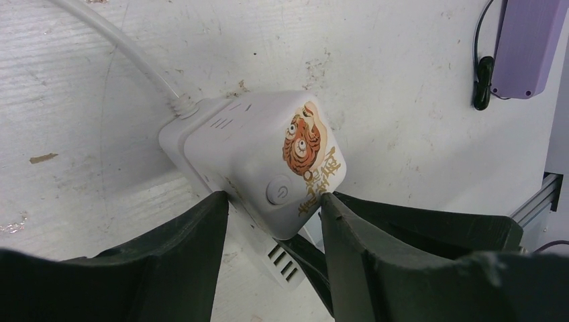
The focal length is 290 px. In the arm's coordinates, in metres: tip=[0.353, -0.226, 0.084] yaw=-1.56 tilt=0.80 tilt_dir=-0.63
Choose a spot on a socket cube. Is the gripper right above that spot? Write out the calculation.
Socket cube: pixel (262, 154)
Spot straight below the gripper: (273, 197)
Error right in the picture ≈ -0.013 m
Error up in the picture ≈ 0.027 m
Picture right, in the arm's axes = (cos(yaw), sin(yaw)) = (cos(-1.56), sin(-1.56)) = (0.011, -1.000)
Picture up, in the arm's axes = (-sin(yaw), cos(yaw)) = (1.000, 0.011)
Move = error right × picture right + error up × picture up = -0.013 × (0.011, -1.000) + 0.027 × (1.000, 0.011) = (0.027, 0.013) m
Target = tip + move = (0.353, -0.226) + (0.027, 0.013) = (0.380, -0.213) m
Distance to move = √(0.027² + 0.013²) = 0.030 m
Lined up (within 0.02 m)? 0.030 ≥ 0.02, so no
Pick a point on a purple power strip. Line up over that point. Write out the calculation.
Purple power strip: pixel (530, 47)
Spot straight below the gripper: (273, 197)
Error right in the picture ≈ 0.371 m
Error up in the picture ≈ 0.099 m
Picture right, in the arm's axes = (cos(yaw), sin(yaw)) = (cos(-1.56), sin(-1.56)) = (0.011, -1.000)
Picture up, in the arm's axes = (-sin(yaw), cos(yaw)) = (1.000, 0.011)
Move = error right × picture right + error up × picture up = 0.371 × (0.011, -1.000) + 0.099 × (1.000, 0.011) = (0.103, -0.370) m
Target = tip + move = (0.353, -0.226) + (0.103, -0.370) = (0.456, -0.596) m
Distance to move = √(0.103² + (-0.370)²) = 0.384 m
Lined up to begin with (within 0.02 m)? 0.384 ≥ 0.02, so no
